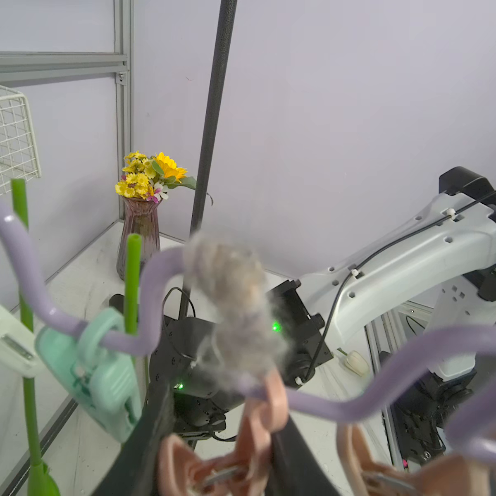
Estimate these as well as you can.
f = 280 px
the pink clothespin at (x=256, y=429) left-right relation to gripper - right
